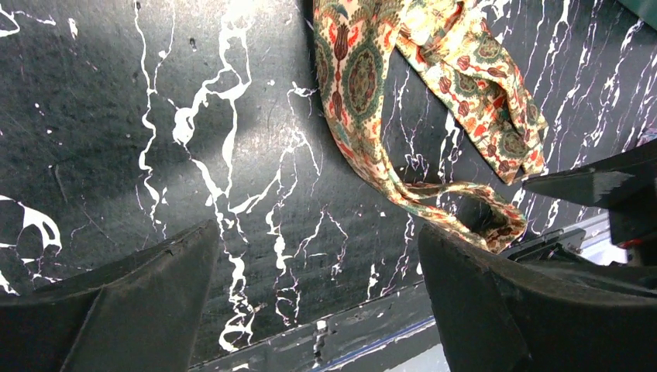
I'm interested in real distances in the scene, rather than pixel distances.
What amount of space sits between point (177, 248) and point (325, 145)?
0.15m

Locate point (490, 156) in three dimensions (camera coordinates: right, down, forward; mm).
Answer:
(168, -33, 334)

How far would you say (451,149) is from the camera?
308mm

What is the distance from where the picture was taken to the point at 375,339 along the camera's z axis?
0.37 m

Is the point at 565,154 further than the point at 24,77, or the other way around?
the point at 565,154

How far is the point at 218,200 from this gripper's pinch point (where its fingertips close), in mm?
92

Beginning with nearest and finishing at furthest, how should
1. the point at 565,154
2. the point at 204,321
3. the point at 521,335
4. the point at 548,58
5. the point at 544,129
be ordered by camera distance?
1. the point at 521,335
2. the point at 204,321
3. the point at 548,58
4. the point at 544,129
5. the point at 565,154

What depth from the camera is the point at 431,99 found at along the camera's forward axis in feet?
0.90

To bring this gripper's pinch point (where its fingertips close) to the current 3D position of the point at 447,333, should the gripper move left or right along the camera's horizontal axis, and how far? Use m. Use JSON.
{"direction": "right", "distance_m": 0.046}

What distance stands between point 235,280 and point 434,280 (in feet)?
0.52

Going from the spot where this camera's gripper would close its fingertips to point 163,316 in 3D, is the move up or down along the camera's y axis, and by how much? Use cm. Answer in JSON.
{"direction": "down", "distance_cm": 2.0}

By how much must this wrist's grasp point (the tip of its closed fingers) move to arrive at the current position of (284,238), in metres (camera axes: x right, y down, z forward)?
(-0.026, 0.019, 0.102)

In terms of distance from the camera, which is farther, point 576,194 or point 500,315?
point 576,194

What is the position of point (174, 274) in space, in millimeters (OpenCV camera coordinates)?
(-47, 27, 107)

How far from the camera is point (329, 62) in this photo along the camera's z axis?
198 mm

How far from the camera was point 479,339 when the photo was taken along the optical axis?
0.09 metres

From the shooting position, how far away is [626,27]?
1.252ft

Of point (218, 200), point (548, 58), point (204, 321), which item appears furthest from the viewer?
point (548, 58)

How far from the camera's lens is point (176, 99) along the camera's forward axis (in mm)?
180

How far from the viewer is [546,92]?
13.82 inches

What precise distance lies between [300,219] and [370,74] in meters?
0.12

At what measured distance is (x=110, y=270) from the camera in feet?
0.29

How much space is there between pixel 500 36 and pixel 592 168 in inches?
5.41

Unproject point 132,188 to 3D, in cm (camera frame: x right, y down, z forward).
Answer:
(-10.6, 0.0, 18.6)

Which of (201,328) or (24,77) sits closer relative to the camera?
(24,77)

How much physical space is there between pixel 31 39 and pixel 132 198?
8.5 cm

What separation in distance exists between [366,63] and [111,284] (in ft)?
0.49
